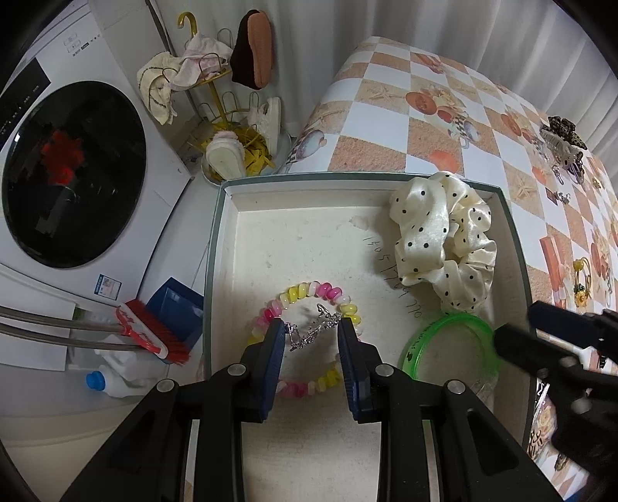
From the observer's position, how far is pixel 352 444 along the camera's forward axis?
0.120 metres

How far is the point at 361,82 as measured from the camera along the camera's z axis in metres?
0.233

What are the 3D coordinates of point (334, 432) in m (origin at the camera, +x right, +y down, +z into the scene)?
(0.015, 0.106, 0.123)

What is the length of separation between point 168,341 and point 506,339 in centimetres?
72.3

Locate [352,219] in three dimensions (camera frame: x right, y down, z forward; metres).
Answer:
(0.029, -0.032, 0.166)

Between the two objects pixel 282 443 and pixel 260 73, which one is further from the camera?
pixel 260 73

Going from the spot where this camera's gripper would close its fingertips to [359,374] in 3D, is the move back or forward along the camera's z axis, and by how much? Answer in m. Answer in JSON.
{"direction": "back", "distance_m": 0.051}

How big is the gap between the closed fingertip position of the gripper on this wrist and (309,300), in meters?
0.022

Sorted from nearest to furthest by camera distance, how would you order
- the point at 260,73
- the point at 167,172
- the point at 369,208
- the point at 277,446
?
the point at 277,446, the point at 369,208, the point at 260,73, the point at 167,172

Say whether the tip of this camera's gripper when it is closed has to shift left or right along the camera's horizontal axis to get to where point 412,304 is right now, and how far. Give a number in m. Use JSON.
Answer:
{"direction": "right", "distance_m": 0.067}

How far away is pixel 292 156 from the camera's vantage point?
0.207 meters

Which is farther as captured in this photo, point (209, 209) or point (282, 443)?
point (209, 209)

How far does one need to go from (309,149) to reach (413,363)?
190 mm

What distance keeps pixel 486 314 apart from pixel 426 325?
57 millimetres

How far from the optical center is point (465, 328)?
13.9 centimetres

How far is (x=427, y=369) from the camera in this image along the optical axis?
13.3 centimetres

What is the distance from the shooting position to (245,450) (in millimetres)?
119

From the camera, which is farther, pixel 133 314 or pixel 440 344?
pixel 133 314

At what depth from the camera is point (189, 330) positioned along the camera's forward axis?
69.9cm

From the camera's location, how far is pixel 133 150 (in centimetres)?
50.8

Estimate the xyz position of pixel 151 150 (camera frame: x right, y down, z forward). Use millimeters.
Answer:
(-523, -373, 586)

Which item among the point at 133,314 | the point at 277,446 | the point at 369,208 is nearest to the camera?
the point at 277,446

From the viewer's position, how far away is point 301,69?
0.563 m

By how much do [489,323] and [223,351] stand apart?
19.0 centimetres

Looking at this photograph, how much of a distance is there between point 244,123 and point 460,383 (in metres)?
1.046

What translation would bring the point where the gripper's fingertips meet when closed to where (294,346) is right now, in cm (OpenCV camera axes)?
(-1.0, 1.6, 0.9)

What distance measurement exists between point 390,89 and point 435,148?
111 mm
